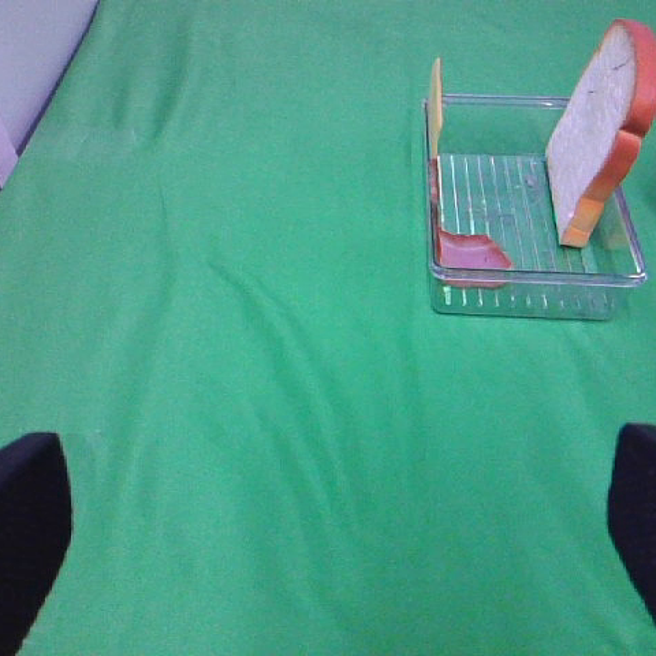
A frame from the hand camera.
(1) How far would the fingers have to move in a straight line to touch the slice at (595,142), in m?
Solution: approx 0.404 m
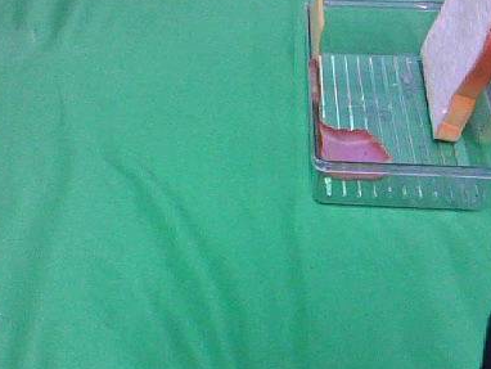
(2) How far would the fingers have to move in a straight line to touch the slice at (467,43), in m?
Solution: approx 0.405 m
